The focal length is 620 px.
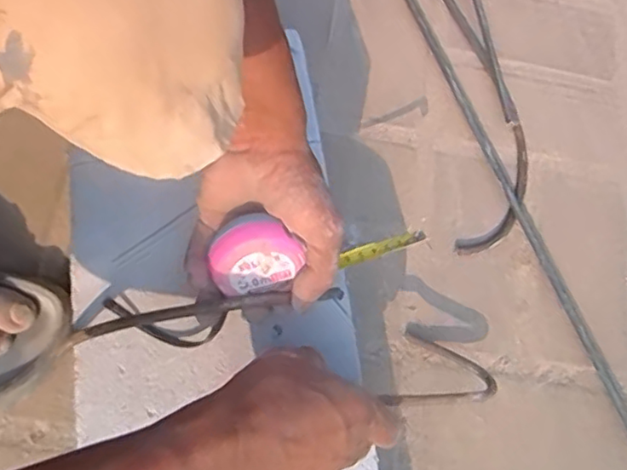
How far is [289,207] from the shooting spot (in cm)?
39.9

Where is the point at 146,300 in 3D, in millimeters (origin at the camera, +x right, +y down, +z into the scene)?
(-126, 49, 472)

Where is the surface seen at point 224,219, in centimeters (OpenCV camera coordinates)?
(-6.2, -1.1, 43.7)

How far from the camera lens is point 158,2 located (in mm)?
226

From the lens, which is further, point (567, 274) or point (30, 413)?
point (567, 274)

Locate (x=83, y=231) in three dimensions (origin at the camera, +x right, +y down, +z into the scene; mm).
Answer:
(-175, -3, 480)

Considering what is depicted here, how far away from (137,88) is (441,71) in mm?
467

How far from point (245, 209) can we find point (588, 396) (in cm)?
34.4

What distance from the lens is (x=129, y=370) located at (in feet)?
1.48

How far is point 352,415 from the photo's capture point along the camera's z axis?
366 millimetres

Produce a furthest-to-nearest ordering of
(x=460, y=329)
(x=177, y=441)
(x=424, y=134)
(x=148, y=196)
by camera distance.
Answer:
1. (x=424, y=134)
2. (x=460, y=329)
3. (x=148, y=196)
4. (x=177, y=441)

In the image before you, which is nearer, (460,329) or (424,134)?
(460,329)

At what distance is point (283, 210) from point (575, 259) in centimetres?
33.0

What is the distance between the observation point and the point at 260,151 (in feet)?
1.30

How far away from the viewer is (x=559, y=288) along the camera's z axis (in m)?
0.56

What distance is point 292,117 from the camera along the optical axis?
40.2cm

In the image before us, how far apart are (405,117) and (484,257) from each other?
164 mm

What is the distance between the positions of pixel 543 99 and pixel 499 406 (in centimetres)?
32.4

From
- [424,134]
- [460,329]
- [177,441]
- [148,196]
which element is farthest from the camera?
[424,134]

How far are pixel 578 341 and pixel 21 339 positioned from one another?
48.1cm

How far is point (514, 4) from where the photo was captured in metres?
0.68

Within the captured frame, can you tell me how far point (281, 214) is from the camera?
0.41m

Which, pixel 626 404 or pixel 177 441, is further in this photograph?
pixel 626 404
